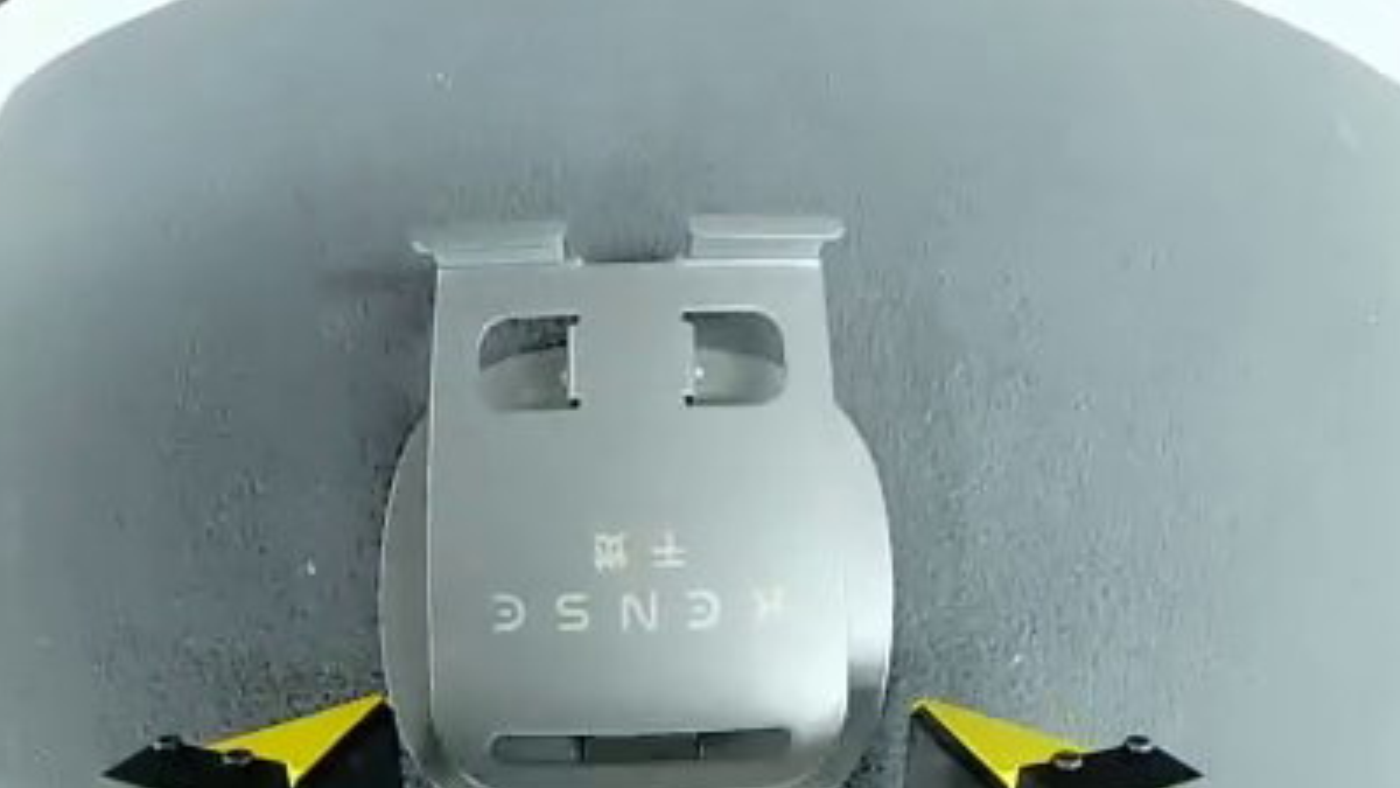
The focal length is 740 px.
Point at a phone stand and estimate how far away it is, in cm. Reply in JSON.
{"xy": [635, 551], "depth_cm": 9.9}
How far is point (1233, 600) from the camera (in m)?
0.12
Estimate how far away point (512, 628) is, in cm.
9.7
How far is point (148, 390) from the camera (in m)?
0.12
